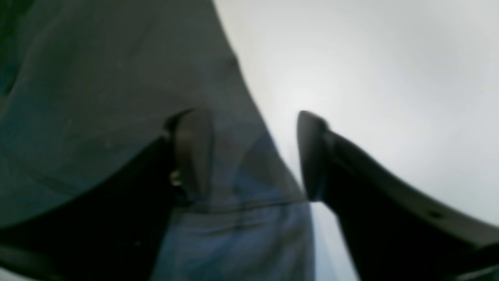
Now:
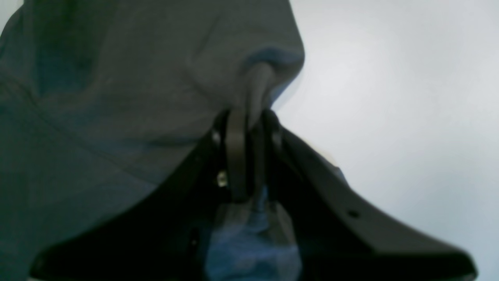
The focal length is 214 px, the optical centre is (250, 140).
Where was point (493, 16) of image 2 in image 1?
[364, 107]
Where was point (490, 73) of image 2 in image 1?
[363, 144]
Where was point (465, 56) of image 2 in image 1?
[347, 132]
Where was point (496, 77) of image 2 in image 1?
[367, 147]
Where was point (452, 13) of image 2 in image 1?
[338, 103]
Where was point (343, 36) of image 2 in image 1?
[267, 111]
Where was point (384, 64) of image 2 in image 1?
[294, 133]
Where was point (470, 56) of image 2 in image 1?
[350, 132]
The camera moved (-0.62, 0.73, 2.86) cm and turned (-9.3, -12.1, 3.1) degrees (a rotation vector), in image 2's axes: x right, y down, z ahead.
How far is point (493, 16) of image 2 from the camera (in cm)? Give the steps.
In image 1: (364, 107)
Lens distortion: too large to triangulate
Depth by eye ~ 10.0 cm
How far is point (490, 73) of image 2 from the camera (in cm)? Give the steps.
In image 1: (363, 144)
Lens distortion: too large to triangulate
Depth by eye ~ 10.1 cm
